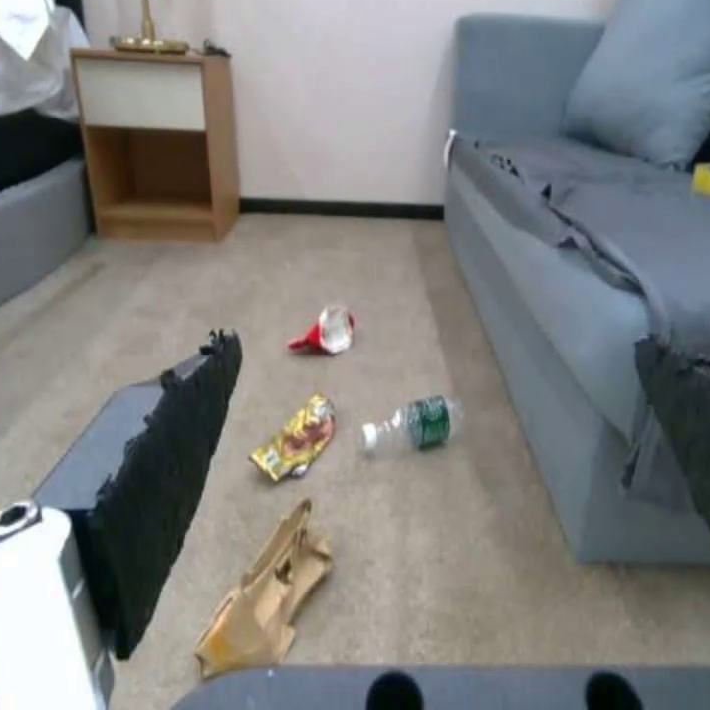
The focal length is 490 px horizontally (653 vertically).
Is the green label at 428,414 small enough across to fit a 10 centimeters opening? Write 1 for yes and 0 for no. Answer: 1
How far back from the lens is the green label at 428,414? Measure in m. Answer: Approximately 0.825 meters.
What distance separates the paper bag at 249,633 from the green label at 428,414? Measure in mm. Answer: Approximately 396 millimeters.
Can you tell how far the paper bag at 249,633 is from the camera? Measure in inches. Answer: Approximately 20.8 inches.
